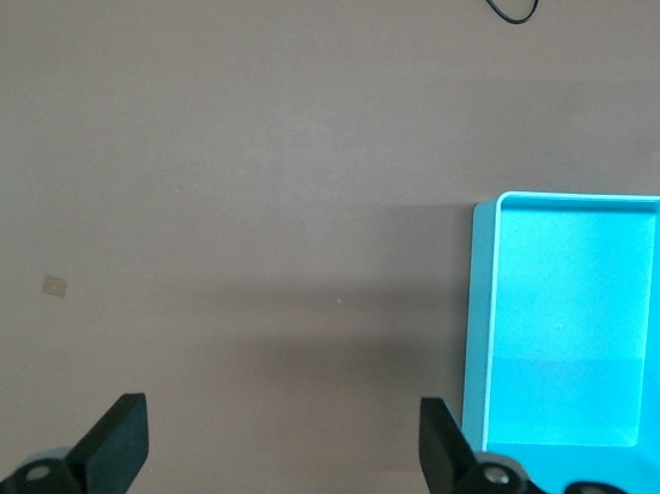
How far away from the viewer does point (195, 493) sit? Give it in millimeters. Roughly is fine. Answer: around 592 millimetres
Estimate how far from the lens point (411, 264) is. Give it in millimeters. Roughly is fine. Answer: around 571 millimetres
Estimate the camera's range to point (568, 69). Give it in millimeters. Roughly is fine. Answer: around 554 millimetres
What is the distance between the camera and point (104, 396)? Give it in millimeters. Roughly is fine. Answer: around 581 millimetres
